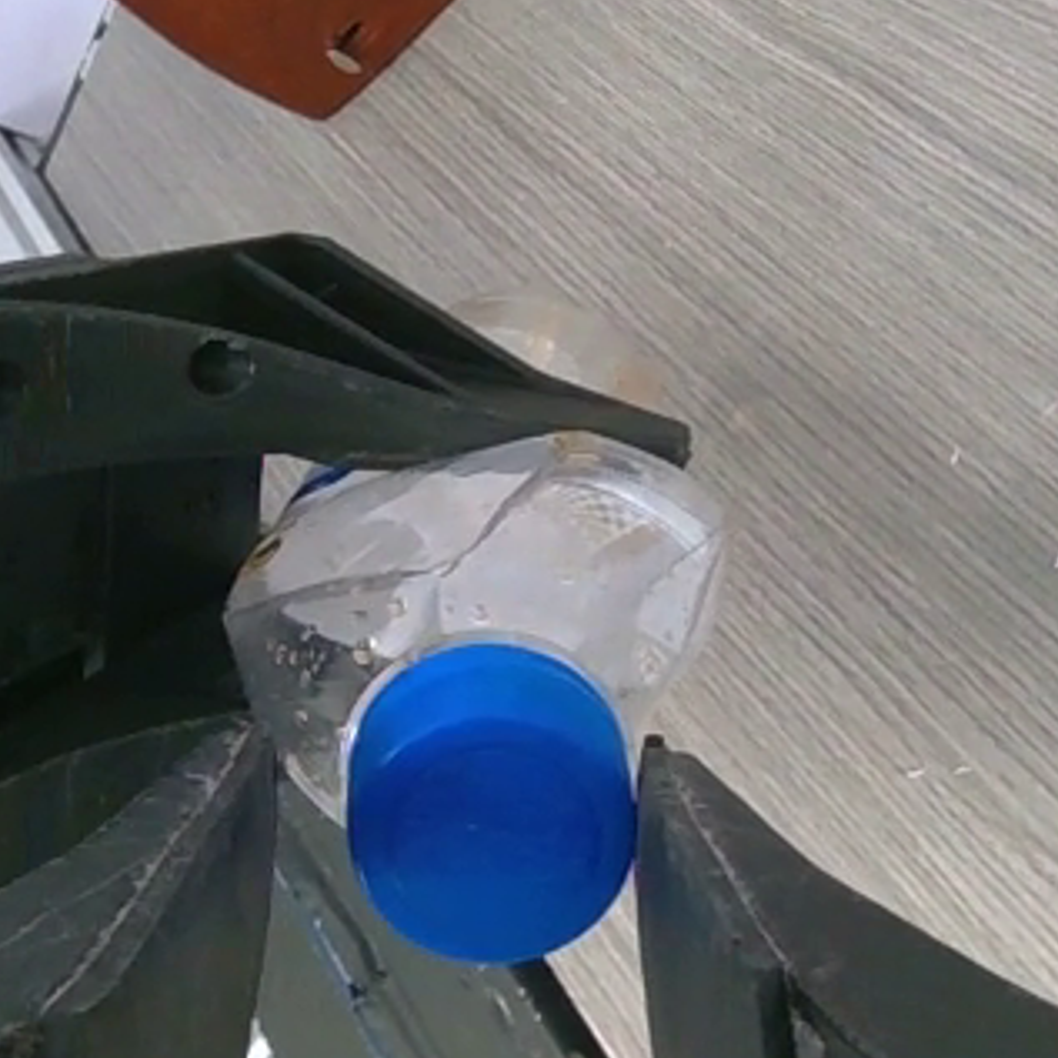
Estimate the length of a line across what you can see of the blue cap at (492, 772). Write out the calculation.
Physical size ≈ 3.3 cm
Edges: (492, 645), (492, 962)
Apparent size = 962 - 645 = 317 px
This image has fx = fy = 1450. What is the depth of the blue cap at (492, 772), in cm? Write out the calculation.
Distance from the camera = focal length * physical size / apparent size = 1450 * 3.3 / 317 = 15.1 cm
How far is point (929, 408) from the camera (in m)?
0.328
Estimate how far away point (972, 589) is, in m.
0.316
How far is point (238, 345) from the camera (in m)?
0.199
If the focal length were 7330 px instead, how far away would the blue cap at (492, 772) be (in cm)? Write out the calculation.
Distance from the camera = focal length * physical size / apparent size = 7330 * 3.3 / 317 = 76.3 cm
